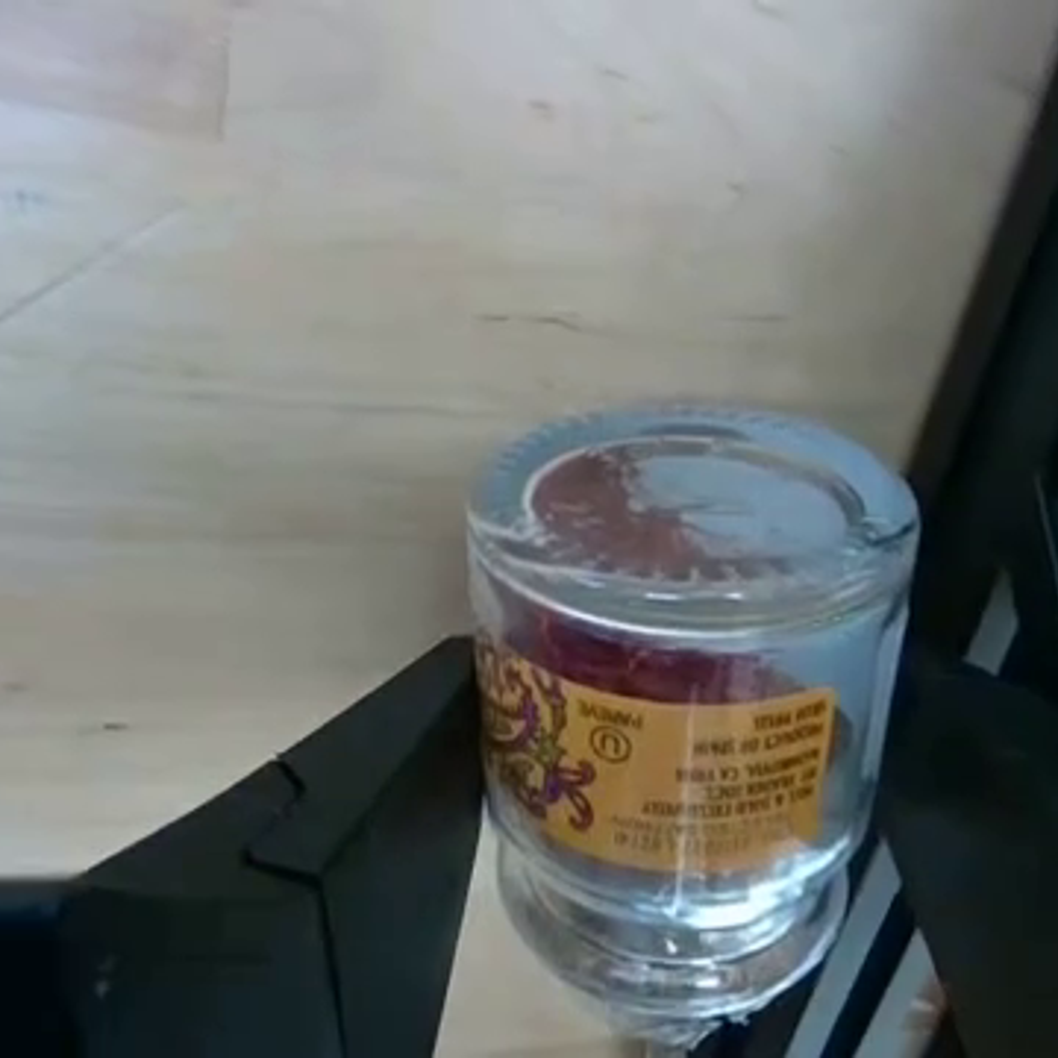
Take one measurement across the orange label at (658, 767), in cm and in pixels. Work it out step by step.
Actual size ≈ 2.9 cm
Edges: (487, 744), (819, 790)
Size in pixels = √((819 - 487)² + (790 - 744)²) = 335 px
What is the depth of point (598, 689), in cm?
7.3
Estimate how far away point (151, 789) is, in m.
0.112
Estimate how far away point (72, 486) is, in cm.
9.4
